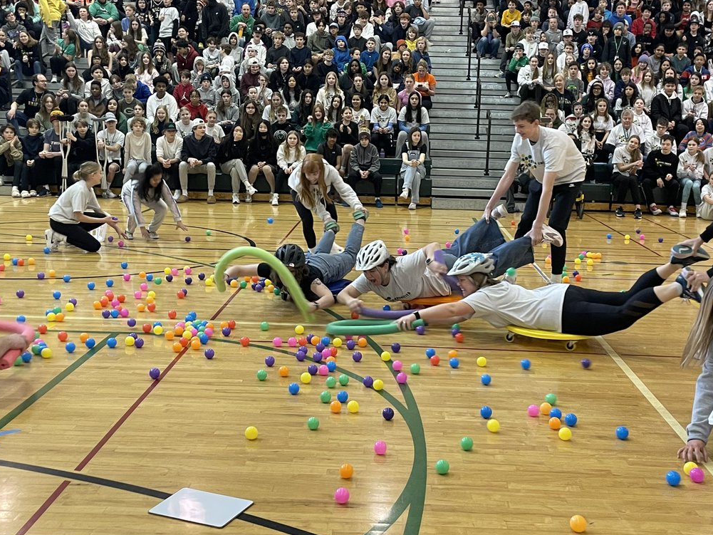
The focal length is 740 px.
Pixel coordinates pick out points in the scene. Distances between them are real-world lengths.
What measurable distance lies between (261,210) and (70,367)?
7272 mm

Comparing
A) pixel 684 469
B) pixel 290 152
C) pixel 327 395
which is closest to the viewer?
pixel 684 469

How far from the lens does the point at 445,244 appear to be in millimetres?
9281

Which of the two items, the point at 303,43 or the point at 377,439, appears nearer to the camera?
the point at 377,439

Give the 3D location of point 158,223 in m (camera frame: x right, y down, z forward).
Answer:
(-2.48, -0.55, 9.29)

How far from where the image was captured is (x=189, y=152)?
516 inches

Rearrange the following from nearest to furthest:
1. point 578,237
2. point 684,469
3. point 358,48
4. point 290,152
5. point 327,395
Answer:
point 684,469, point 327,395, point 578,237, point 290,152, point 358,48

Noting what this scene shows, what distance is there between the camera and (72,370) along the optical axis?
16.3 feet

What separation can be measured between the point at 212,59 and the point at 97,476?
1302 cm

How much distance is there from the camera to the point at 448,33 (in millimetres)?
18034

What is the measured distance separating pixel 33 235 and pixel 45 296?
10.3 ft

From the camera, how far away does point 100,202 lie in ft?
41.2

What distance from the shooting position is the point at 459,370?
507 cm

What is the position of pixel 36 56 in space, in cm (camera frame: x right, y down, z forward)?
(-675, -446, 1568)

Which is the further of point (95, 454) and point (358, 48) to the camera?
point (358, 48)

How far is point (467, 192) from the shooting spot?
13.3 meters

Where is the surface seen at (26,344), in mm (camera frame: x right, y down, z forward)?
(-2108, 491, 4777)

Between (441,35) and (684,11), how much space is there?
5575 mm

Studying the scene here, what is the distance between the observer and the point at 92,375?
4871 millimetres

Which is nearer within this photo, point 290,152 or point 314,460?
point 314,460

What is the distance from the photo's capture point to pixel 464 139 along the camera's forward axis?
14.9 meters

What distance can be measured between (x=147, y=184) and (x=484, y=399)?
5.80m

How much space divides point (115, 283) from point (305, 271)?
228cm
